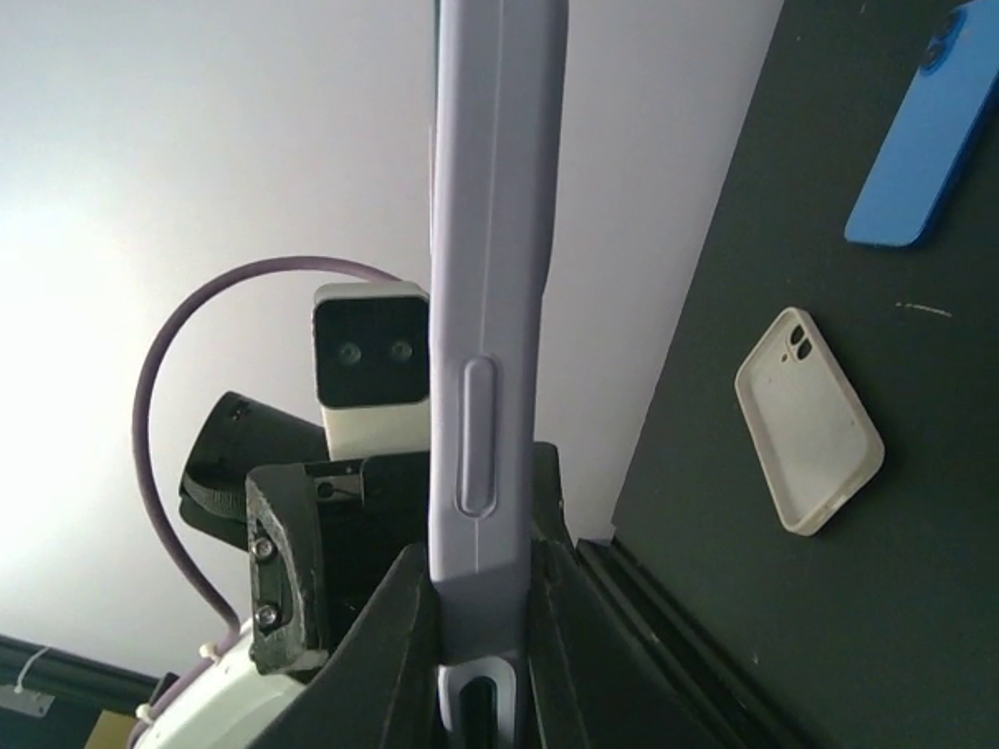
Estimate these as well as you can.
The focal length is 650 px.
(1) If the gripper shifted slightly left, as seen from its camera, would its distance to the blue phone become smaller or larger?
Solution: larger
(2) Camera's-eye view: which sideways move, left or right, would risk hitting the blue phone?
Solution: right
